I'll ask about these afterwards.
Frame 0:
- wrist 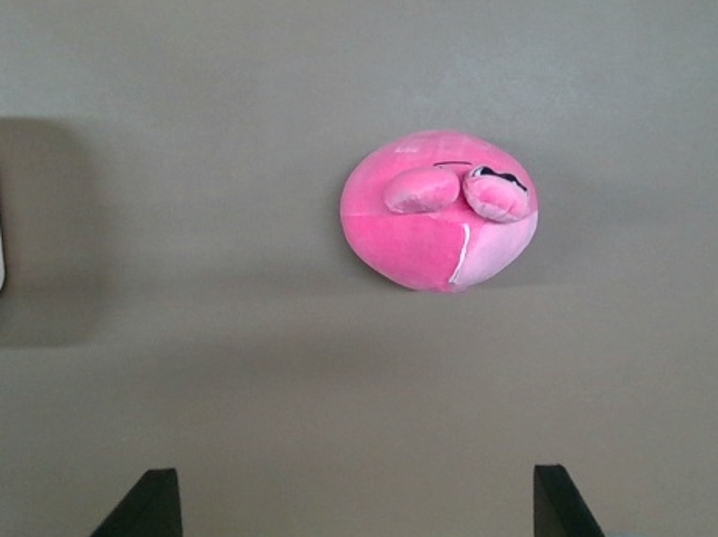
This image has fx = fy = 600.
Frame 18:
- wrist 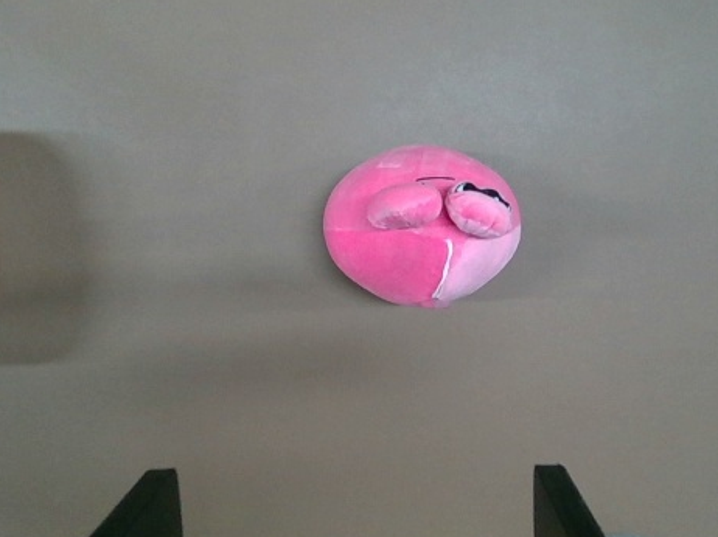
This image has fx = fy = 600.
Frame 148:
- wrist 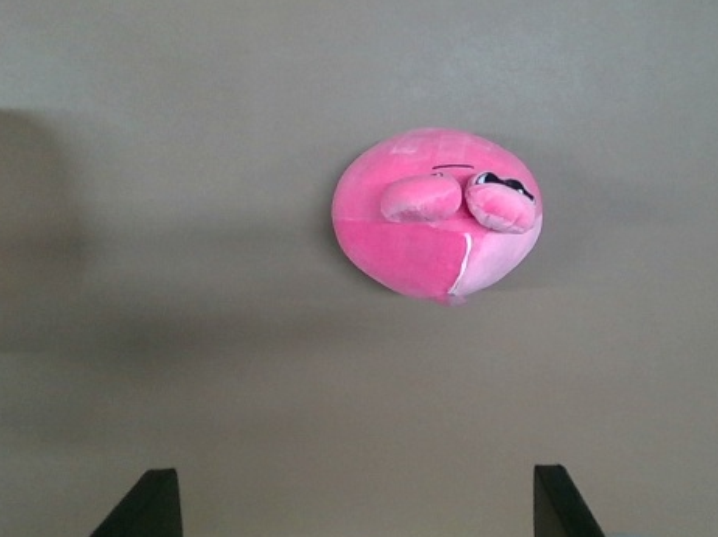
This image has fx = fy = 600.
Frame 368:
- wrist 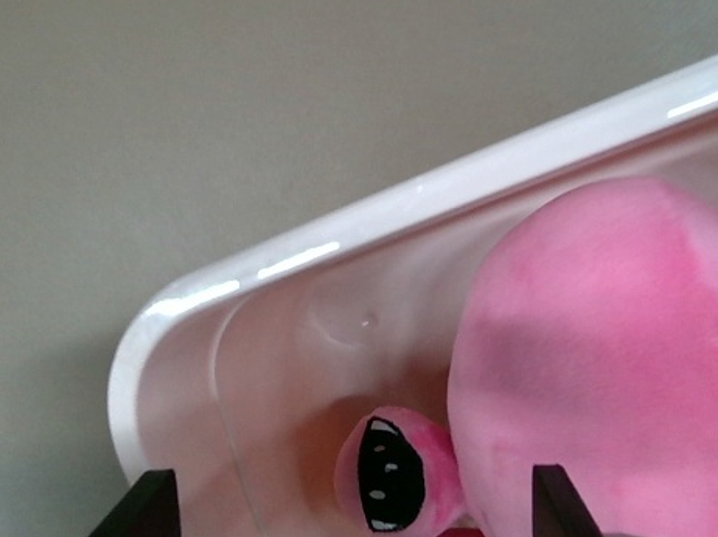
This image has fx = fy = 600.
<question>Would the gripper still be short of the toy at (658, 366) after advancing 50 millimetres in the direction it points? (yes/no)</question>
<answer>no</answer>
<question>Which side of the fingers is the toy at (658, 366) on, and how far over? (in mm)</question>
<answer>91 right</answer>
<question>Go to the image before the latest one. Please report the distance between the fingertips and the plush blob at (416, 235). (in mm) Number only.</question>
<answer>330</answer>
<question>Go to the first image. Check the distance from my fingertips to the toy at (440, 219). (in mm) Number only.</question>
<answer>355</answer>
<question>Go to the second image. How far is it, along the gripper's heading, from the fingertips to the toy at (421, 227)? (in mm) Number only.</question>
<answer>344</answer>
